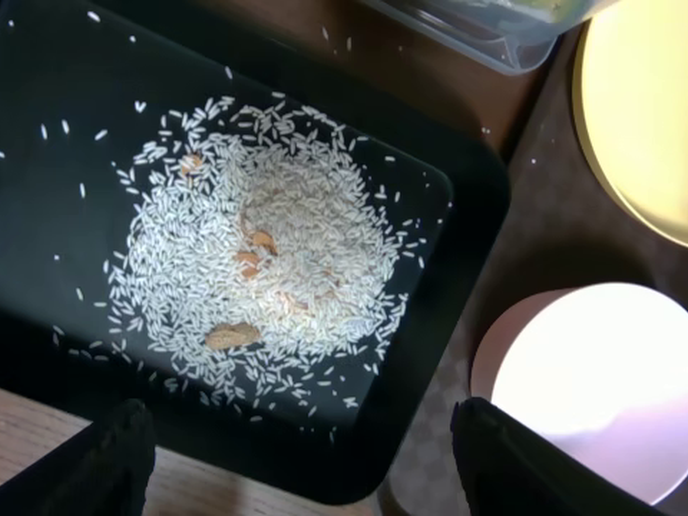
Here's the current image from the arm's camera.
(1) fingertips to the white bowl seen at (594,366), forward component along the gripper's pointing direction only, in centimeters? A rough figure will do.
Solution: Roughly 15 cm.
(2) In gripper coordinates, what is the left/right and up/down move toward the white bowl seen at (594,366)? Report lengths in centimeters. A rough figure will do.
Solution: Move the gripper 17 cm to the right and 10 cm down.
